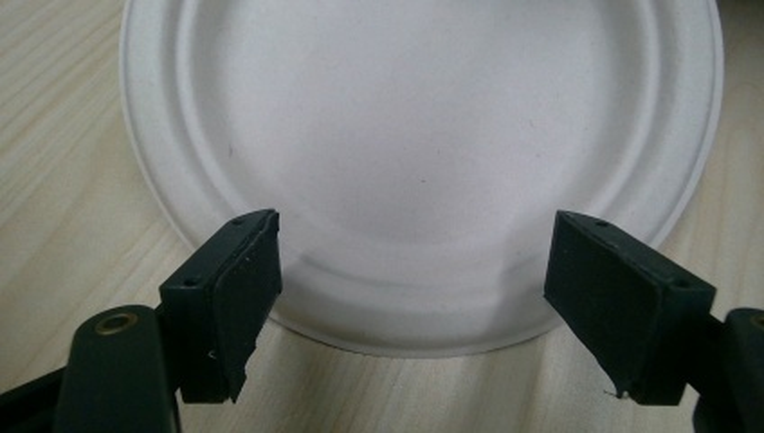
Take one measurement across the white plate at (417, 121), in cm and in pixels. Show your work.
Actual size ≈ 16.7 cm
Edges: (146, 178), (698, 178)
Size in pixels = 698 − 146 = 552 px
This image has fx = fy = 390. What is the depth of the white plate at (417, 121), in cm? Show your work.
Depth = focal length × actual size ÷ size in pixels = 390 × 16.7 ÷ 552 = 11.8 cm
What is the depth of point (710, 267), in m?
0.118
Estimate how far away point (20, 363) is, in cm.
10.5
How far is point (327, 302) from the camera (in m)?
0.096
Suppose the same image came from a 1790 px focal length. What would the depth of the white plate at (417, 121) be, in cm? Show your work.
Depth = focal length × actual size ÷ size in pixels = 1790 × 16.7 ÷ 552 = 54.2 cm
